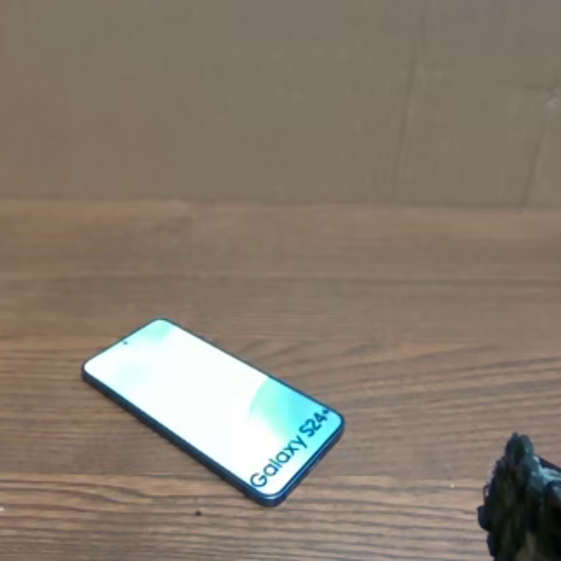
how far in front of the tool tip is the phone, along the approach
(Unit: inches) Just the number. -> 7.4
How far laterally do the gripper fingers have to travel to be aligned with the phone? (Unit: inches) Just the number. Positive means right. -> 0.1
